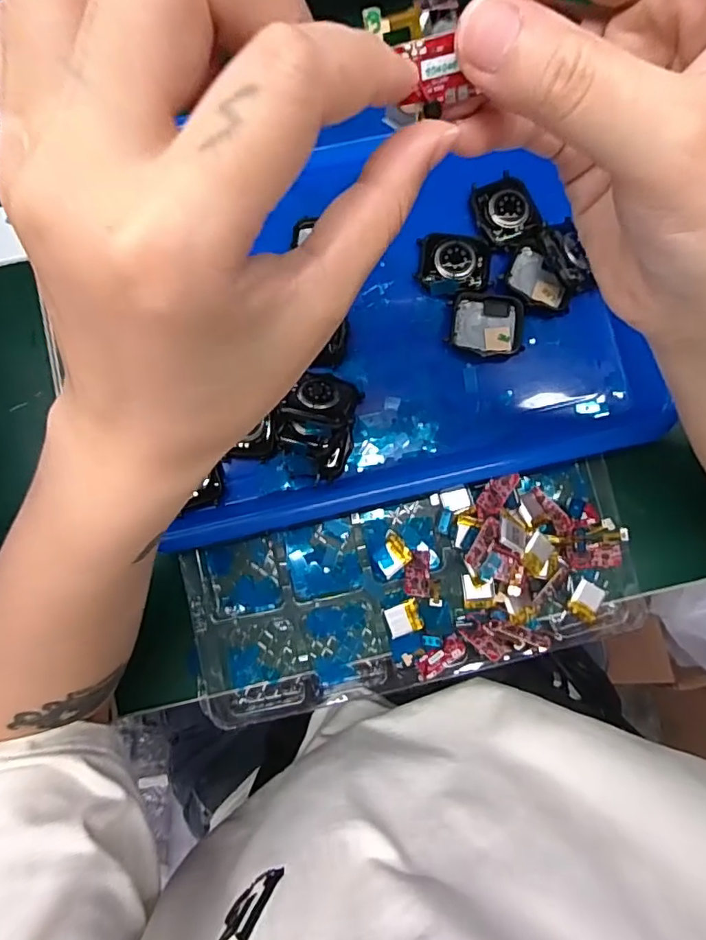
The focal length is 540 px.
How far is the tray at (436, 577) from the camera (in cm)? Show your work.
Edges: (195, 644), (628, 541)
Actual span ≈ 26.5 cm
Span in pixels = sqrt((628 - 195)^2 + (644 - 541)^2) = 445 px
Distance from the camera = focal length * actual span / span in pixels = 540 * 26.5 / 445 = 32.2 cm
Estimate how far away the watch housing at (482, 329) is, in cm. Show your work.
Edges: (450, 325), (523, 325)
Actual span ≈ 4.4 cm
Span in pixels = 523 - 450 = 73 px
Distance from the camera = focal length * actual span / span in pixels = 540 * 4.4 / 73 = 32.5 cm
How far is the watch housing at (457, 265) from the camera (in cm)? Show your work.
Edges: (418, 265), (490, 265)
Actual span ≈ 4.4 cm
Span in pixels = 490 - 418 = 72 px
Distance from the camera = focal length * actual span / span in pixels = 540 * 4.4 / 72 = 33.0 cm
